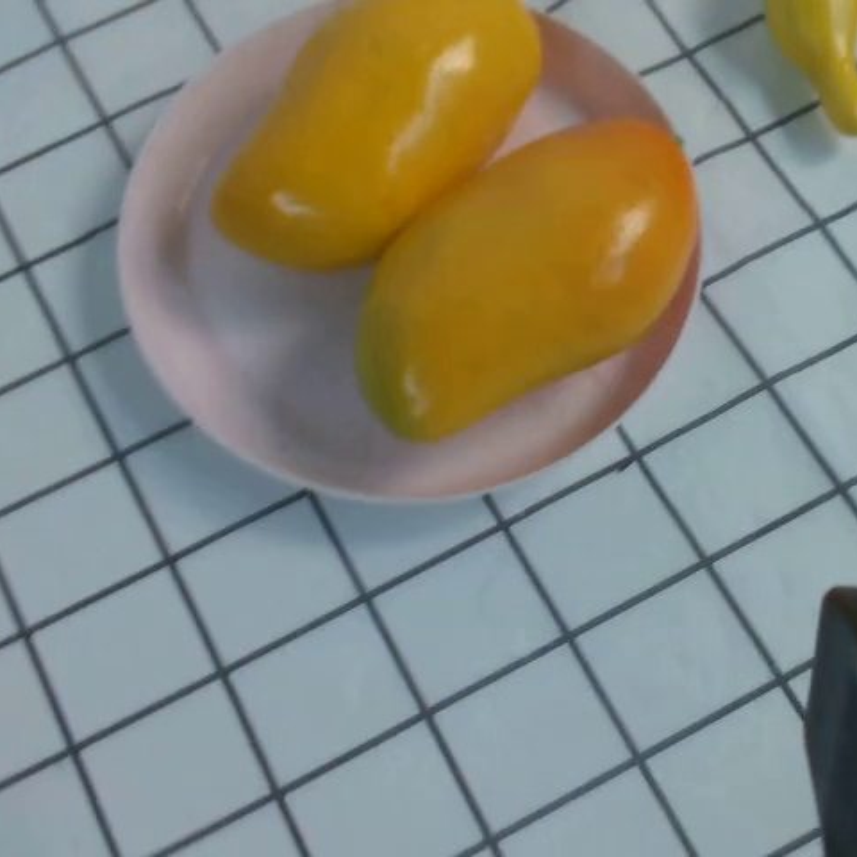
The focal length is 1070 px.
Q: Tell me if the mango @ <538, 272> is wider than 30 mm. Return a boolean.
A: true
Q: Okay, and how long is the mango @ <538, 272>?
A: 110 mm
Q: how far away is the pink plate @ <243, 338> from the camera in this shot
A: 357 mm
